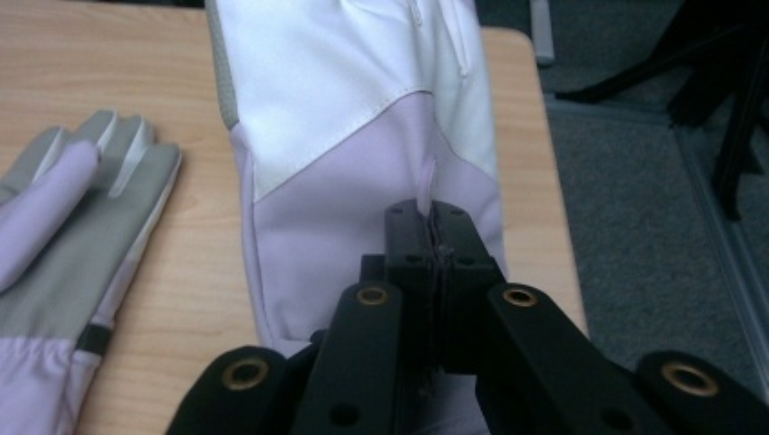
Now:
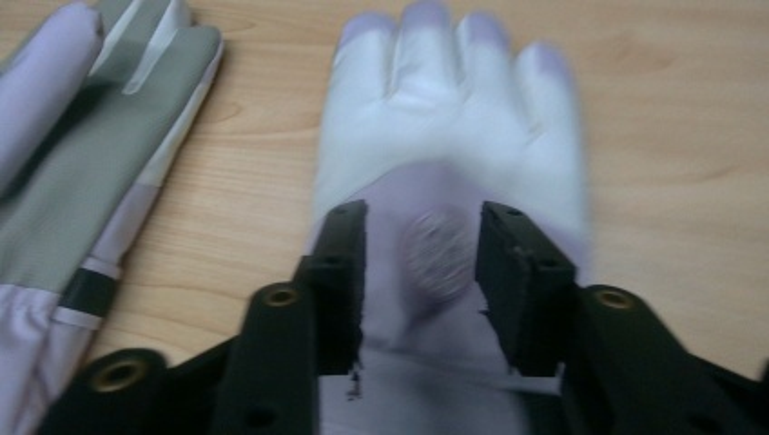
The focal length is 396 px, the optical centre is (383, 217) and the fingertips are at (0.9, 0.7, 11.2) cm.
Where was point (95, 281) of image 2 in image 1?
[99, 331]
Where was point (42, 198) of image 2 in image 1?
[56, 276]
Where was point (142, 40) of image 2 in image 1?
[119, 156]
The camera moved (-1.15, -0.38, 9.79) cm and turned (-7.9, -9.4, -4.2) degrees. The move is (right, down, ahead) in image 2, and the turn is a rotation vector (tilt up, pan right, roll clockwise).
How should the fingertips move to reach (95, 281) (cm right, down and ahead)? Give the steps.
Same point in image 1: (99, 331)
Lens distortion: small
Without the rotation = (99, 331) rotated by (7.9, 9.4, 4.2) degrees = (189, 250)
Shift in x = 189 - 95 = 94 px
Pixels from centre = 189 - 383 = -194 px
Depth = (focal length × move right - pixels from centre × move ahead) / shift = (396 × (-1.15) - (-194) × 9.79) / 94 = (-455.4 - (-1899.26)) / 94 = 1443.86 / 94 = 15.4 cm
Right of the camera ≈ -11.4 cm
Down from the camera ≈ 2.5 cm
Offset = (right, down, depth) - fingertips = (-11.4, 2.5, 15.4) - (0.9, 0.7, 11.2) = (-12.3, 1.8, 4.2) cm
Between the fingers? no
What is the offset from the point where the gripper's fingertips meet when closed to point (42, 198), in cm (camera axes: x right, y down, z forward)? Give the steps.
Same point in image 1: (56, 276)
Lens distortion: small
Without the rotation = (56, 276) rotated by (7.9, 9.4, 4.2) degrees = (154, 198)
Shift in x = 154 - 42 = 112 px
Pixels from centre = 154 - 383 = -229 px
Depth = (focal length × move right - pixels from centre × move ahead) / shift = (396 × (-1.15) - (-229) × 9.79) / 112 = (-455.4 - (-2241.91)) / 112 = 1786.51 / 112 = 16.0 cm
Right of the camera ≈ -14.0 cm
Down from the camera ≈ -0.8 cm
Offset = (right, down, depth) - fingertips = (-14.0, -0.8, 16.0) - (0.9, 0.7, 11.2) = (-14.9, -1.5, 4.8) cm
Between the fingers? no
